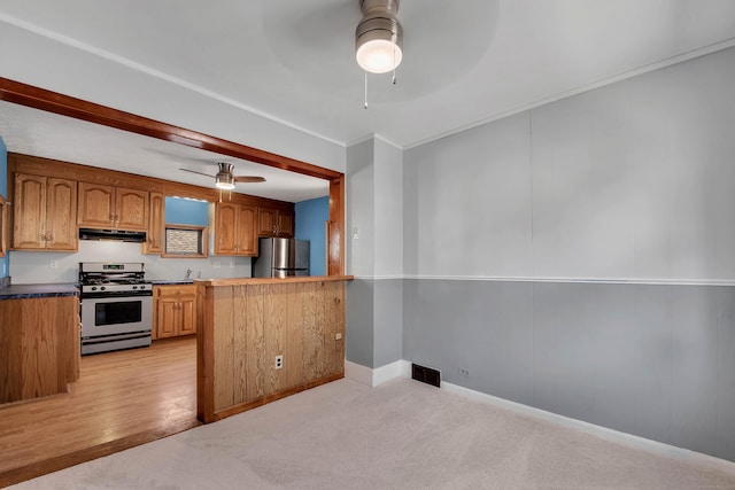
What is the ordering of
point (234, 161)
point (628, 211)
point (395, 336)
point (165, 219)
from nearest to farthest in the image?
point (628, 211), point (395, 336), point (234, 161), point (165, 219)

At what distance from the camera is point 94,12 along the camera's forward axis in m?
1.76

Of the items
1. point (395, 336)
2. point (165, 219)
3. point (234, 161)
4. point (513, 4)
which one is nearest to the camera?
point (513, 4)

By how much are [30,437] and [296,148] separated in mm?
2875

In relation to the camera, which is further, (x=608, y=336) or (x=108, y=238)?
(x=108, y=238)

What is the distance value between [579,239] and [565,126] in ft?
2.81

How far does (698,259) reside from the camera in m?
2.03

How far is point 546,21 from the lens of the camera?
1.80m

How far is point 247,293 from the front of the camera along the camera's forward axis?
2.79 metres

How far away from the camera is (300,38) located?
194cm

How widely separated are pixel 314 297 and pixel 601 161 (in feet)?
8.50

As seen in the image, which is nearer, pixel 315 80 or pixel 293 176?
pixel 315 80

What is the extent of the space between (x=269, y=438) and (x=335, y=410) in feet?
1.96

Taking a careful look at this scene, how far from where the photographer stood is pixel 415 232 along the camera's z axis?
3516mm

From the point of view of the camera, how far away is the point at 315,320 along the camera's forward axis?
3.30 meters

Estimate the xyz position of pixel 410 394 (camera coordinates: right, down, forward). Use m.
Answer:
(0.39, 1.34, 3.04)

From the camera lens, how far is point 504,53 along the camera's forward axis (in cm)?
207

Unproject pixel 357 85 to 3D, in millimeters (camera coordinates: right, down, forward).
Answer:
(-71, -1156, 2451)

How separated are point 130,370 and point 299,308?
2187 mm

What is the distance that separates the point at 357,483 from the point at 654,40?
9.88 feet

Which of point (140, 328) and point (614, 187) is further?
point (140, 328)

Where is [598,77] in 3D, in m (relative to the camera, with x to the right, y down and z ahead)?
(1.59, -1.15, 2.33)

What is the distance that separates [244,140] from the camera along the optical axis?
9.18ft
